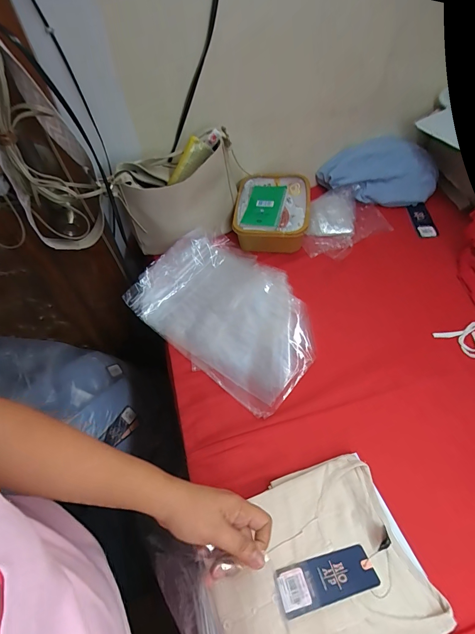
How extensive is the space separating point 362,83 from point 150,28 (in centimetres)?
51.2

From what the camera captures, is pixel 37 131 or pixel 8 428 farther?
pixel 37 131

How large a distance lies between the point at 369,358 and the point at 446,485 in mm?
219

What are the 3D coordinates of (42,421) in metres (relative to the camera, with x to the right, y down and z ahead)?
(-0.217, 0.117, 0.353)

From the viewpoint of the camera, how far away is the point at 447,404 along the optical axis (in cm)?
53.8

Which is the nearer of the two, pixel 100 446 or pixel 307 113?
pixel 100 446

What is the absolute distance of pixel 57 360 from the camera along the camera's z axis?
0.833 metres

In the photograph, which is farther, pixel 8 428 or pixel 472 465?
pixel 472 465

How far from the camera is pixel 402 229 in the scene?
749 mm

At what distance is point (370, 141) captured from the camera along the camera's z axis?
0.783 meters

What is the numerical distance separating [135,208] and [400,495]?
66.5cm

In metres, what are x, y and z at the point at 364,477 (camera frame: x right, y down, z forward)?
(0.181, 0.229, 0.452)

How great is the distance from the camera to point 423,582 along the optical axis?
0.389 metres

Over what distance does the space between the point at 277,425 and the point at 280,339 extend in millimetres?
157

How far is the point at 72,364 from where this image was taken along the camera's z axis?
2.802 ft

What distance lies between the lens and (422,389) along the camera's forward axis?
54.9 centimetres

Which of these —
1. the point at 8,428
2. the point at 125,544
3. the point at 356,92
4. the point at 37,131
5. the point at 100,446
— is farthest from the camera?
the point at 125,544

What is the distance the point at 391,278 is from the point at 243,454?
0.461 m

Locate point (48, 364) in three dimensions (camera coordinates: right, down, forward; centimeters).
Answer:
(-48.1, 12.2, 80.8)

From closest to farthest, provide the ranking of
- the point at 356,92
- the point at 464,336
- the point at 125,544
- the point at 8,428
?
1. the point at 8,428
2. the point at 464,336
3. the point at 356,92
4. the point at 125,544

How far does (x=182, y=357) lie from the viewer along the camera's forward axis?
59.5 cm

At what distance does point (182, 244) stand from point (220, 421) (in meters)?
0.382

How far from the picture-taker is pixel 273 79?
2.220 feet
